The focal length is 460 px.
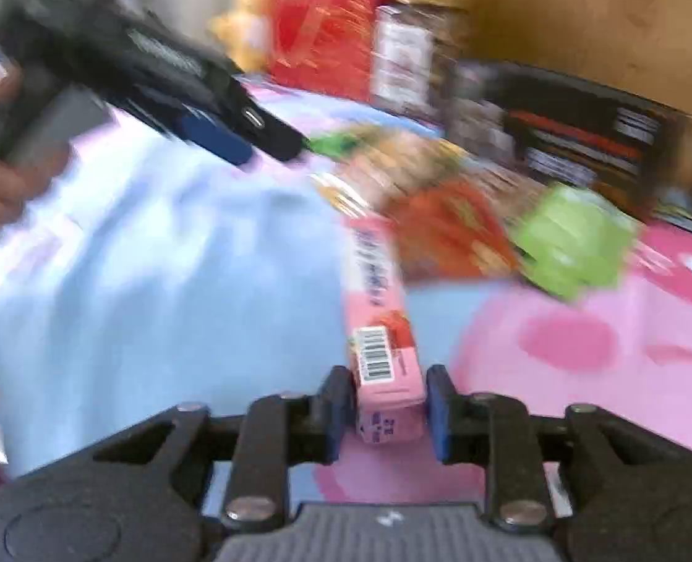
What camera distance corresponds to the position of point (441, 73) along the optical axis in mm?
458

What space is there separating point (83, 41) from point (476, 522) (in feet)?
0.66

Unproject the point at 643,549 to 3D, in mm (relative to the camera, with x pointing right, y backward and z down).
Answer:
(36, -41, 34)

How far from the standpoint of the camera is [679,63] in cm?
36.1

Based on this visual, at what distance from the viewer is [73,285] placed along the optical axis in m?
0.22

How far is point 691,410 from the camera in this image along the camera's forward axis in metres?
0.14

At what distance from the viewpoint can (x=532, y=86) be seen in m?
0.31

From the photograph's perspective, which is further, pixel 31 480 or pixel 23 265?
pixel 23 265

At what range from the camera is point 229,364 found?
0.18 m

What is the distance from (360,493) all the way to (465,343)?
80 mm

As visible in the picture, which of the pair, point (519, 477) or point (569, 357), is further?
point (569, 357)

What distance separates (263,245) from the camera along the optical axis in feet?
0.83

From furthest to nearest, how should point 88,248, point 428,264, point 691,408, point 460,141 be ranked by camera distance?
point 460,141, point 88,248, point 428,264, point 691,408

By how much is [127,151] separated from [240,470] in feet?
1.30

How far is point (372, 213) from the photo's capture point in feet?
0.88

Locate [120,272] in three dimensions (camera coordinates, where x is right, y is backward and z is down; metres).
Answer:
(-0.127, -0.234, -0.003)

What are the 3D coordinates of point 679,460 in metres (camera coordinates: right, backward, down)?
(0.056, -0.058, 0.032)

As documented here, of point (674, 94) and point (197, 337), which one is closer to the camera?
point (197, 337)

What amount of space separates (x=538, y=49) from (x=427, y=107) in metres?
0.17

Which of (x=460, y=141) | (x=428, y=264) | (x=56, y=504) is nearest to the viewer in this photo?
(x=56, y=504)

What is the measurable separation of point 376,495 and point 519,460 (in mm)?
77

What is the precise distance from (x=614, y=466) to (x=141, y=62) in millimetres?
196

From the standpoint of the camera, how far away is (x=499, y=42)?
0.51 m
